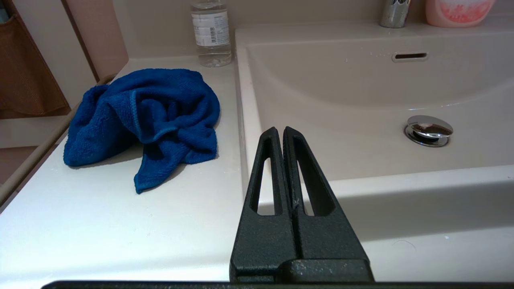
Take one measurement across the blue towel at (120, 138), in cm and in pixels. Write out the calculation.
Real size: about 17.6 cm
Edge pixels: (63, 160), (218, 101)
Size in the image = sqrt((218 - 63)^2 + (160 - 101)^2) = 166 px
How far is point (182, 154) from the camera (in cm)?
25.6
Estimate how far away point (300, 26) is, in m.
0.515
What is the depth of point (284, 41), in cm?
43.3
